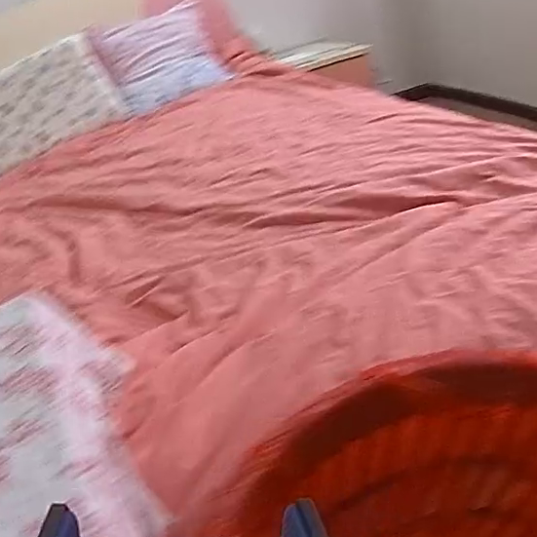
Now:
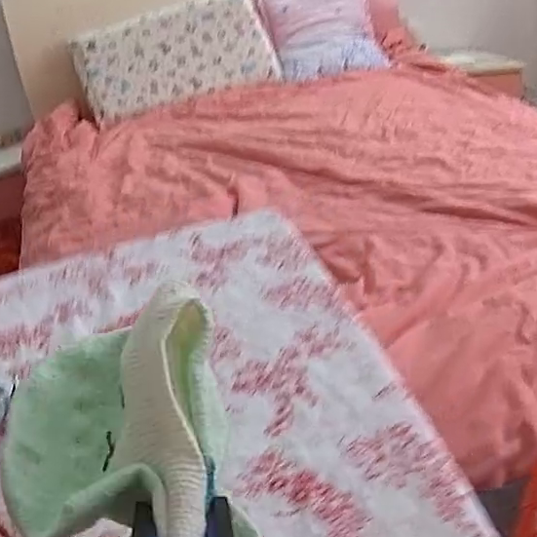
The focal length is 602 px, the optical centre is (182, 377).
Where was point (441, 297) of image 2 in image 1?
[261, 316]
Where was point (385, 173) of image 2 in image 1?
[216, 196]
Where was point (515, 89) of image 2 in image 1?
[360, 74]
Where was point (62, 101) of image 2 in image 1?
out of view
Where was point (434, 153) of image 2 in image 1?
[265, 163]
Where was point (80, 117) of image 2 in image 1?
out of view
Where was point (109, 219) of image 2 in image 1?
out of view
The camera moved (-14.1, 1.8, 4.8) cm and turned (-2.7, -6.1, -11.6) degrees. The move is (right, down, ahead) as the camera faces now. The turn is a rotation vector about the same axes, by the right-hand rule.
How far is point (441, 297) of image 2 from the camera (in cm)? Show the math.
Match in image 1: (261, 316)
Lens distortion: too large to triangulate
Depth by eye ≈ 76.9 cm
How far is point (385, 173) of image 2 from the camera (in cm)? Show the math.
Match in image 1: (216, 196)
Lens distortion: too large to triangulate
Depth by eye ≈ 117.0 cm
